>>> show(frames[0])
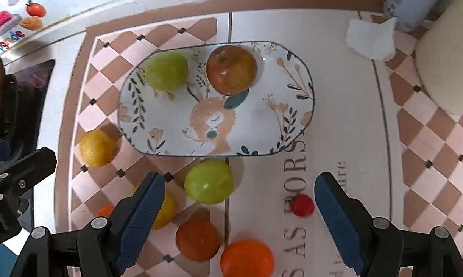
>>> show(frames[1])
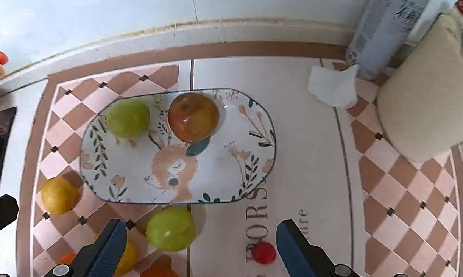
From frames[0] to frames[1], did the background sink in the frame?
Yes.
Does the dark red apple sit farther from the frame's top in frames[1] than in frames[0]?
Yes.
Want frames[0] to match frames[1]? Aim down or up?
Up.
